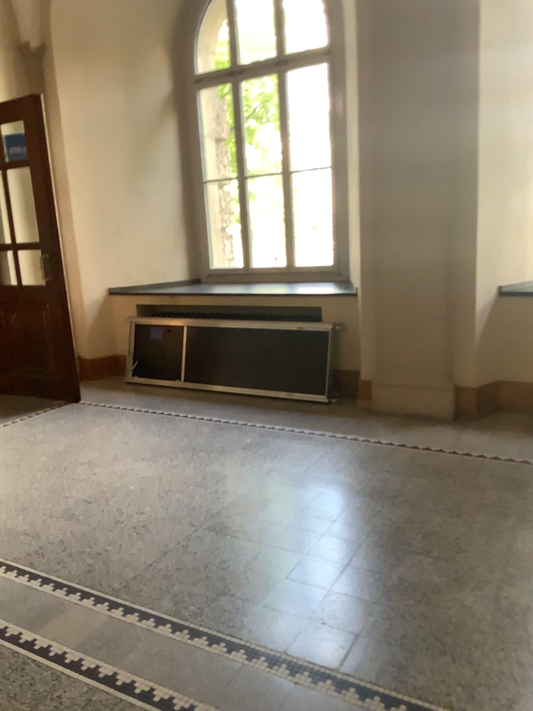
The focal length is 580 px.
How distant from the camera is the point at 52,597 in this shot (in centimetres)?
239

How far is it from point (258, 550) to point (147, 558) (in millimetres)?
506

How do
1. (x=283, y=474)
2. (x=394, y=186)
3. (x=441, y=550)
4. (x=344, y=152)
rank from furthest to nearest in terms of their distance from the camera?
(x=344, y=152) → (x=394, y=186) → (x=283, y=474) → (x=441, y=550)

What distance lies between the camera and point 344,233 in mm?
4781

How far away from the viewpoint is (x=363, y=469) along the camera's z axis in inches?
138

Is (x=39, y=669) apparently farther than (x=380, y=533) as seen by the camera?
No

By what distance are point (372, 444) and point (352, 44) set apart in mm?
2825

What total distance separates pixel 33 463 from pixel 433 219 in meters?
3.23

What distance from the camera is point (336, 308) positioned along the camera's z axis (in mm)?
4949

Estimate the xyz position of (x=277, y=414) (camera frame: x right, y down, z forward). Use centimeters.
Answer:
(10, 53, 465)

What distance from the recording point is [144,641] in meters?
2.10

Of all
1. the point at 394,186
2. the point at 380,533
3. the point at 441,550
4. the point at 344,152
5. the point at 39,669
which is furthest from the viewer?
the point at 344,152

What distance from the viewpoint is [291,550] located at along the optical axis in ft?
8.70

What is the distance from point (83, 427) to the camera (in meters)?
4.63

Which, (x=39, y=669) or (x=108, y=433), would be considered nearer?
(x=39, y=669)

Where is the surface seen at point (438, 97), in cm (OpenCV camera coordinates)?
(118, -170, 397)

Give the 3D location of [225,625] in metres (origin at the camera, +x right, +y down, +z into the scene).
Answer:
(-0.15, 1.03, 2.17)

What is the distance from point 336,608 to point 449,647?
432 mm

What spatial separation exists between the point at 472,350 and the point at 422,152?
1468mm

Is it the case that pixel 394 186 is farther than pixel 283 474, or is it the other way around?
pixel 394 186

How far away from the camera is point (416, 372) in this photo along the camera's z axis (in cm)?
438

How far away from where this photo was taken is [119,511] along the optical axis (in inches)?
123

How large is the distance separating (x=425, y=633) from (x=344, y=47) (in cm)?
385
